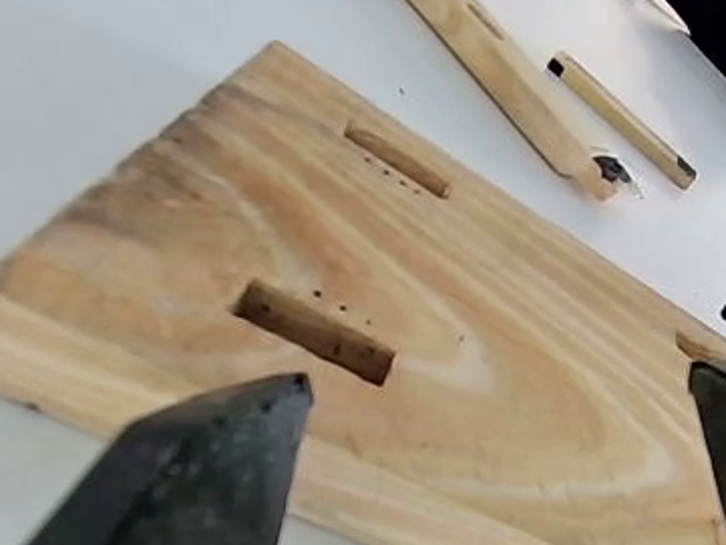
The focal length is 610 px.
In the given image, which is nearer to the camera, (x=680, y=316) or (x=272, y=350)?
(x=272, y=350)

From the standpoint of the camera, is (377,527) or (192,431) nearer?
(192,431)

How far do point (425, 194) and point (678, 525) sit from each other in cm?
11.9

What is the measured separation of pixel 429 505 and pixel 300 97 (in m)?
0.129

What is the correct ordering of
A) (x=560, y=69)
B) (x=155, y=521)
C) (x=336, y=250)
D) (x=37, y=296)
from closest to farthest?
(x=155, y=521), (x=37, y=296), (x=336, y=250), (x=560, y=69)

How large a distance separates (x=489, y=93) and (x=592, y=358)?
9.16 inches

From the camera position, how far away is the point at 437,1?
381 millimetres

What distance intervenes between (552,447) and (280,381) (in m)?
0.084

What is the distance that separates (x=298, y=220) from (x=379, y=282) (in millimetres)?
25

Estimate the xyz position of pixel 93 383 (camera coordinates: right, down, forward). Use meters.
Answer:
(-0.046, 0.020, 0.113)

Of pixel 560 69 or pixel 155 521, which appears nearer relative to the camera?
pixel 155 521

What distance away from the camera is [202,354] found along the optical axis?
11.6 centimetres

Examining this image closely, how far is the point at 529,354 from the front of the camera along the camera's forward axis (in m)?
0.164

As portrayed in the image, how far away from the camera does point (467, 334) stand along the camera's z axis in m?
0.163

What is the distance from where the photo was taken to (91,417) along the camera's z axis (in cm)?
11.7

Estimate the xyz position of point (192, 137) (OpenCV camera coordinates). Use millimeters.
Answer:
(-40, -31, 161)

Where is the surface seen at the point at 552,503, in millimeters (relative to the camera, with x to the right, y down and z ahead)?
(44, 55, 134)

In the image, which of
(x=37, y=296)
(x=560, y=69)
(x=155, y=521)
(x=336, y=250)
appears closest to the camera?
(x=155, y=521)

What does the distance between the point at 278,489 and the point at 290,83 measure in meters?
0.144

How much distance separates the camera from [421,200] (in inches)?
7.48

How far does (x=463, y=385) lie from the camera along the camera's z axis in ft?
0.491

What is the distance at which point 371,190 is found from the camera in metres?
0.179

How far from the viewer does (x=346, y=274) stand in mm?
155
